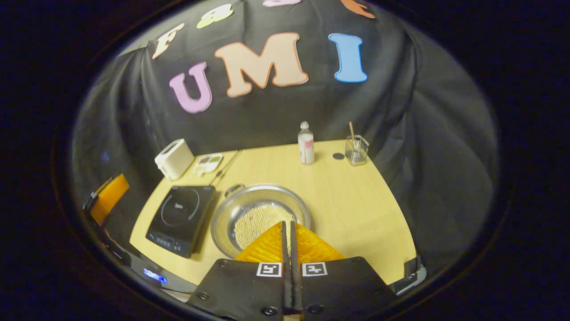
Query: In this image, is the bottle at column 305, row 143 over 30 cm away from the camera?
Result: Yep
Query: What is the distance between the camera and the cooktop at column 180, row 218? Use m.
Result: Roughly 0.354 m
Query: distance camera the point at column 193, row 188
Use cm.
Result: Roughly 47.7 cm
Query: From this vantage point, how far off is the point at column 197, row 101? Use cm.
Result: Roughly 54.4 cm
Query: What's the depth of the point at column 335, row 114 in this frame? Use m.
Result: Roughly 0.638 m
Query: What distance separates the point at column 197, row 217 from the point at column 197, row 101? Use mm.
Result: Roughly 593 mm
